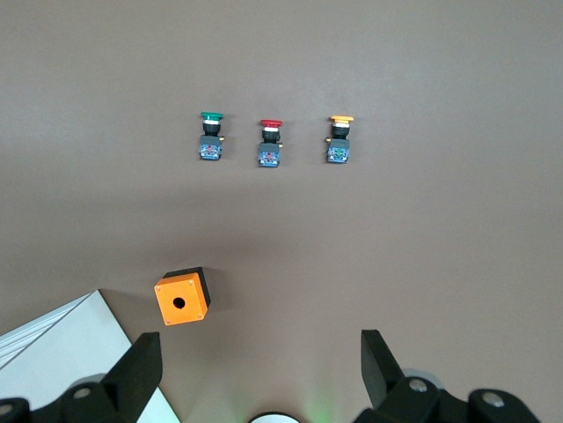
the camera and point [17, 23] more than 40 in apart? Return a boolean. False
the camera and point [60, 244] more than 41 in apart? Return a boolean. False
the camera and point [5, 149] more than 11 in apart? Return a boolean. True
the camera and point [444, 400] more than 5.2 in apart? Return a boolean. False
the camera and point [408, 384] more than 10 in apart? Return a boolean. False
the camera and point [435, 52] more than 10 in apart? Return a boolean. True
